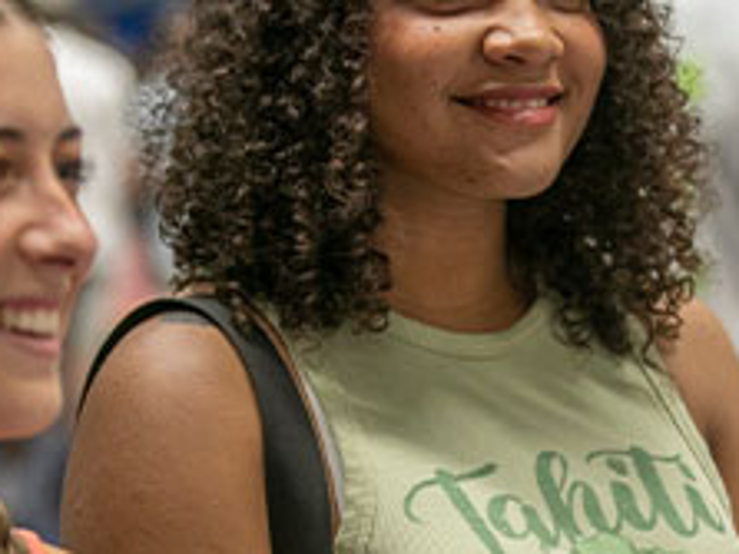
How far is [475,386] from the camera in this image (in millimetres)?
1837

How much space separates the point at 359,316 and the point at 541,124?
0.65ft

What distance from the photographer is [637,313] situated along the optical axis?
6.42 ft

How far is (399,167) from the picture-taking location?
6.10 ft

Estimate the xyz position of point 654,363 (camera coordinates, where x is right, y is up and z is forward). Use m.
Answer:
(0.23, -0.07, 1.95)

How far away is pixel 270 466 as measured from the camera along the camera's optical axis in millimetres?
1727

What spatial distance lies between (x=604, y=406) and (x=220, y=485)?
34cm

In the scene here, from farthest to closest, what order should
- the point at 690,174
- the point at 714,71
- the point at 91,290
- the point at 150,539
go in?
the point at 91,290
the point at 714,71
the point at 690,174
the point at 150,539

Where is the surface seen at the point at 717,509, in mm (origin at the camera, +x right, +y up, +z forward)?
(271, -180, 1872)

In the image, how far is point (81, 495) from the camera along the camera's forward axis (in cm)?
175

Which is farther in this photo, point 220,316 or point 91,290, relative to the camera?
point 91,290

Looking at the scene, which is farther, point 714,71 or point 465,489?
point 714,71

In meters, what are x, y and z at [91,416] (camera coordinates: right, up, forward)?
(-0.20, -0.10, 1.76)

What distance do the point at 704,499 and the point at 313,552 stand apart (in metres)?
0.34

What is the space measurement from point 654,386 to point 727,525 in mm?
133

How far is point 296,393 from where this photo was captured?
5.78 feet

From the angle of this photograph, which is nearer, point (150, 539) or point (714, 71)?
point (150, 539)

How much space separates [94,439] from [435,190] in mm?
330

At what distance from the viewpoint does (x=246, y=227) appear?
182cm

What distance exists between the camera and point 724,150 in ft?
13.6

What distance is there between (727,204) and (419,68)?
242 cm

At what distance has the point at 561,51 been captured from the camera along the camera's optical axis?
1823mm

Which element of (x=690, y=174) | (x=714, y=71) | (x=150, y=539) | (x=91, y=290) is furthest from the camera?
(x=91, y=290)
